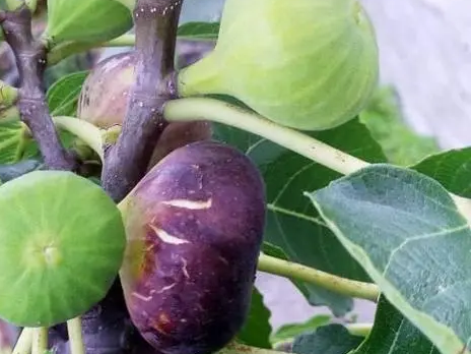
(1) How much distance separates the camera from the green fig near (291,42) in centimetres?
Solution: About 34.2 cm.
(2) Estimate the distance between the camera and the purple fig near (193,247). Report lengths in centimetres.
Solution: About 35.1 cm.
(3) Which is nearer in depth, the spot at pixel (213,74) or the spot at pixel (16,5)?
Solution: The spot at pixel (213,74).
(4) Order the spot at pixel (80,269) and the brown branch near (32,85) by distance to the camera: which is closest?
Solution: The spot at pixel (80,269).
(5) How far is the spot at pixel (145,129) from me, looking through this camera in centimetres?
Solution: About 37.7 cm.
